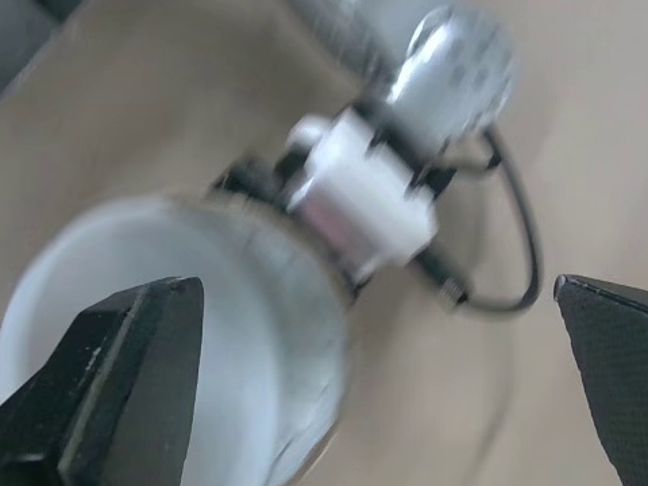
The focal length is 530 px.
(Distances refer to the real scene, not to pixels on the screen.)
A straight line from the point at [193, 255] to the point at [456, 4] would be 7 inches long.
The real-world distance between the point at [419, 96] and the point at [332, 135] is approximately 2 inches.
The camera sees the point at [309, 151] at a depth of 8 inches.
